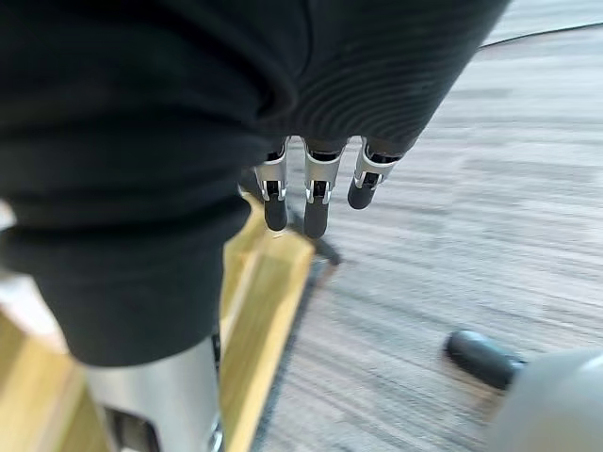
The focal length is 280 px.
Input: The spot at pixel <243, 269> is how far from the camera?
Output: 39.4 cm
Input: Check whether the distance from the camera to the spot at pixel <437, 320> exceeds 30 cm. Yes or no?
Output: yes
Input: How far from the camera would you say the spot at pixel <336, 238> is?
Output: 64.0 cm
